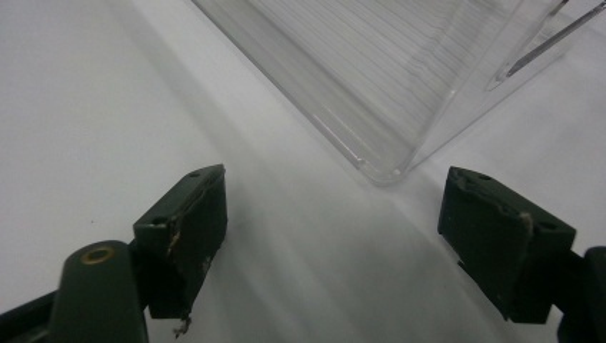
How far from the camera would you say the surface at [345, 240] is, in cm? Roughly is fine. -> I'd say 11cm.
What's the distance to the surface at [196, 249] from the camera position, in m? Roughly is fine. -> Close to 0.07m.
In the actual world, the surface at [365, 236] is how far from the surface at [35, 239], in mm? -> Best guess: 112mm.
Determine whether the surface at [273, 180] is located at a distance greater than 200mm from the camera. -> no
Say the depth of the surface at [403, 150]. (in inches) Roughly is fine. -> Depth: 5in.
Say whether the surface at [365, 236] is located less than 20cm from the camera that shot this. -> yes
